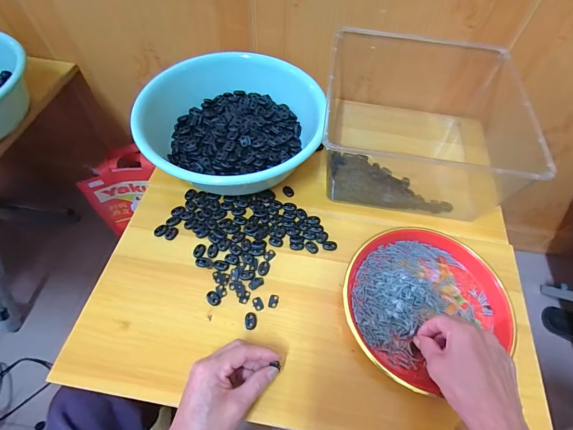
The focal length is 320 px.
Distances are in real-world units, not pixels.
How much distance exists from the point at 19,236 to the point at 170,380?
2.394 ft

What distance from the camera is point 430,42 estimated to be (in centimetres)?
53.9

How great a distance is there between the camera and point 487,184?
0.544 meters

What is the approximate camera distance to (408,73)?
23.09 inches

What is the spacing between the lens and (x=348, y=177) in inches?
19.30

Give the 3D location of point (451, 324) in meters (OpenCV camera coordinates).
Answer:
(0.183, 0.121, 0.355)

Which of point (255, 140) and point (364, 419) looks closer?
point (364, 419)

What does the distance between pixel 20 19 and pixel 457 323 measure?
0.835 meters

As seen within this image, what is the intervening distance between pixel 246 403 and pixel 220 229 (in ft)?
0.793

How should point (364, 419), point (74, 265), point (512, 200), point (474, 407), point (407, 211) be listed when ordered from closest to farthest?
point (474, 407)
point (364, 419)
point (407, 211)
point (512, 200)
point (74, 265)

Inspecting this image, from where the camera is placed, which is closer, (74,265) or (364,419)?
(364,419)

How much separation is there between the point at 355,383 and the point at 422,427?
0.279 ft

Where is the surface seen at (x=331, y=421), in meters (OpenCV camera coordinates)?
(0.052, 0.236, 0.371)

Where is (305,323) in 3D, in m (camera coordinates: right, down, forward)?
(0.026, 0.143, 0.428)

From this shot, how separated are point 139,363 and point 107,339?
5.1 cm

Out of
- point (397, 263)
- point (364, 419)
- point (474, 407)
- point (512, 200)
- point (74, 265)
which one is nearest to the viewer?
point (474, 407)

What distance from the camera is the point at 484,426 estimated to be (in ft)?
0.954

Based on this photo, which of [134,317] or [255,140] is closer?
[134,317]

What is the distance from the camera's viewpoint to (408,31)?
1.757 ft

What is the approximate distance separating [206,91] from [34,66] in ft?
0.898

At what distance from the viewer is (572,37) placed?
19.06 inches

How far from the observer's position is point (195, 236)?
19.12 inches

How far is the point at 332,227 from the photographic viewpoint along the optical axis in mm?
508
